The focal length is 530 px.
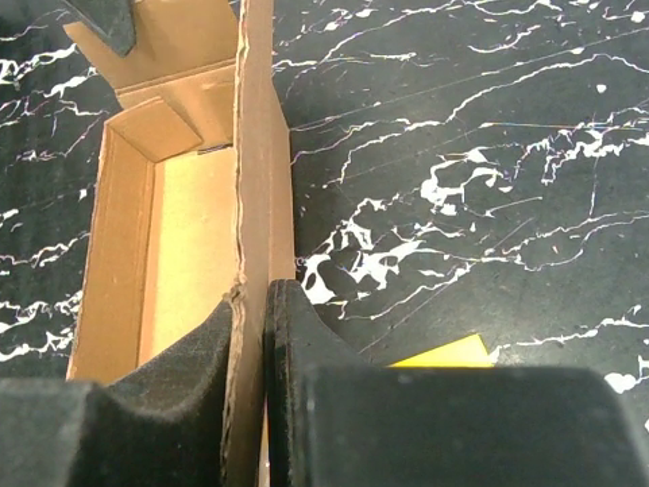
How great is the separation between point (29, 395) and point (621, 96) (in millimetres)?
316

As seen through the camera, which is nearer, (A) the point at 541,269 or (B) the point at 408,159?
(A) the point at 541,269

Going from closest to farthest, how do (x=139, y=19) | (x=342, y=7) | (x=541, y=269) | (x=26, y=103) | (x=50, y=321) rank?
1. (x=139, y=19)
2. (x=541, y=269)
3. (x=50, y=321)
4. (x=342, y=7)
5. (x=26, y=103)

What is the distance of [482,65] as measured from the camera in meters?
0.307

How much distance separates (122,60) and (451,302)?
205 mm

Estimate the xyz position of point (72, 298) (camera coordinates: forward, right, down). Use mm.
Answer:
(319, -156, 34)

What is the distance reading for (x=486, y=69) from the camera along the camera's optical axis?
1.002ft

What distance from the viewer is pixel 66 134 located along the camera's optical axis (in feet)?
1.196

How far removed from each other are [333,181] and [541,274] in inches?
4.70

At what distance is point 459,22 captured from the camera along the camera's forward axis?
320mm

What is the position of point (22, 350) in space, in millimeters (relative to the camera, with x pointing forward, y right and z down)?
(315, -186, 66)

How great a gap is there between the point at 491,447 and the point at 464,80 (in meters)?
0.299

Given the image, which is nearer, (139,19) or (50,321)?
(139,19)

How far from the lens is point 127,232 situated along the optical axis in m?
0.292

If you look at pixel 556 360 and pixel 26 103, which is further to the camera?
pixel 26 103

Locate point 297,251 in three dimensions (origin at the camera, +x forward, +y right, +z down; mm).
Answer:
(296, -15, 4)

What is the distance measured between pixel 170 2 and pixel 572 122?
212mm

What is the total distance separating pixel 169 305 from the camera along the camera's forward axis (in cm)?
28.8

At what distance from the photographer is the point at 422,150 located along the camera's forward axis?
29.8 centimetres

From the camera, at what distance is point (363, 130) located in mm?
311

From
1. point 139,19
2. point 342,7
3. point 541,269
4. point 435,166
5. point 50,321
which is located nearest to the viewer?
point 139,19

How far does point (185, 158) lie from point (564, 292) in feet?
0.730

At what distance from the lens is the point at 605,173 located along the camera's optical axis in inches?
10.69
